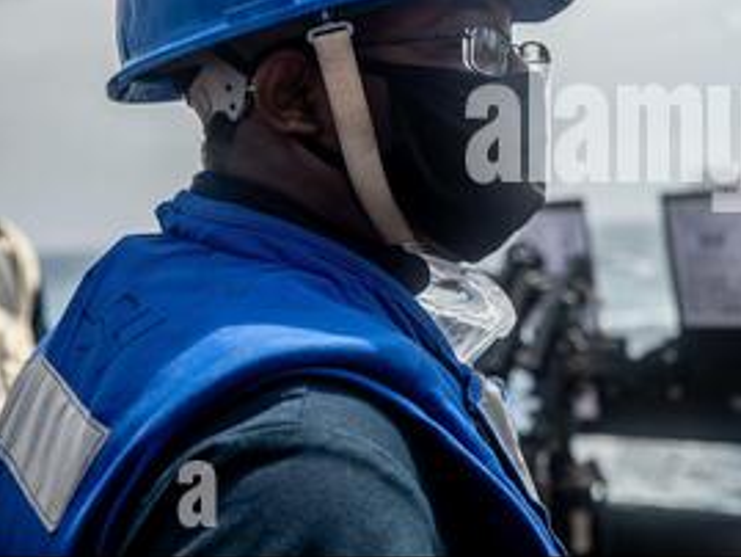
### Checking: how far is the chin strap at (356, 130) from my camera right now? Answer in cm. Just the number.
102.5

### Of the white placard sign at (714, 266) and the spot at (174, 481), which lies nearer to the camera?
spot at (174, 481)

### how far away is the black face mask at (447, 153) from the camera in this shot
Answer in cm. Just the number.
107.0

### Of the spot at (249, 453) and the spot at (701, 340), is the latter farther from the camera? (Y/N)
Y.

### From the camera, how far is the spot at (276, 472)? Answer in cm. Just the number.
80.1

